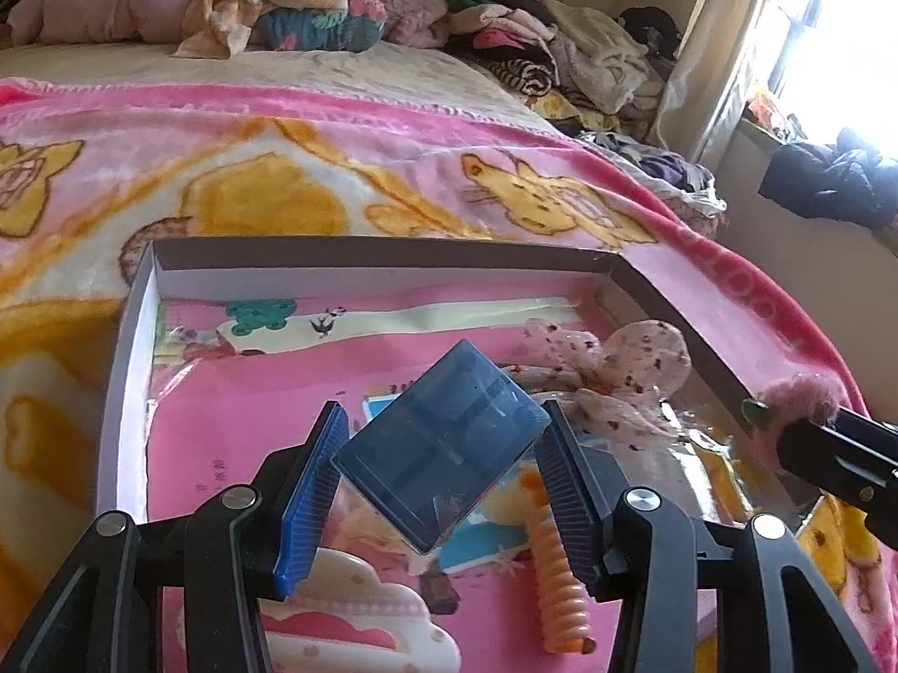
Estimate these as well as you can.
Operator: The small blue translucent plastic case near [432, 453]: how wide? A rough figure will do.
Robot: approximately 3 cm
